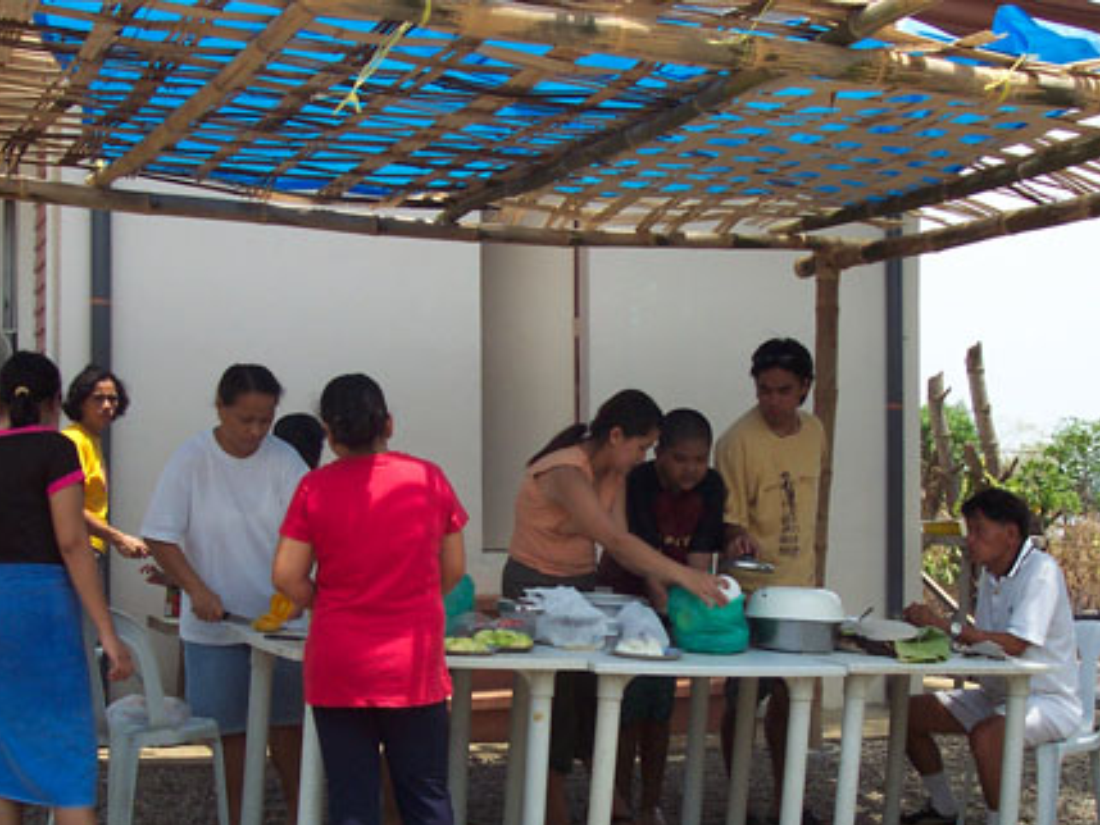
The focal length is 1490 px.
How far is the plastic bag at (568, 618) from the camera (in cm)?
457.4
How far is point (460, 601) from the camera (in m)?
4.744
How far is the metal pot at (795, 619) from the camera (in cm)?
487.5
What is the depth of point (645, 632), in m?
4.543
